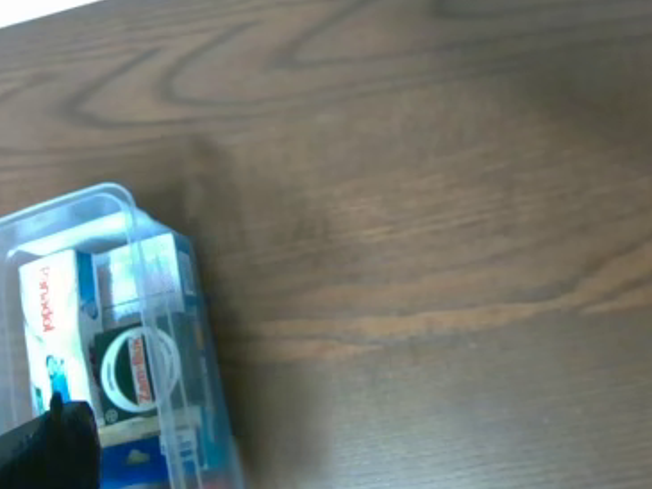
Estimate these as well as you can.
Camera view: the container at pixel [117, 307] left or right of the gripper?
Left.
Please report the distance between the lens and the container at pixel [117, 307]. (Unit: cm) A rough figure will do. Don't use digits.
Forty-one centimetres.
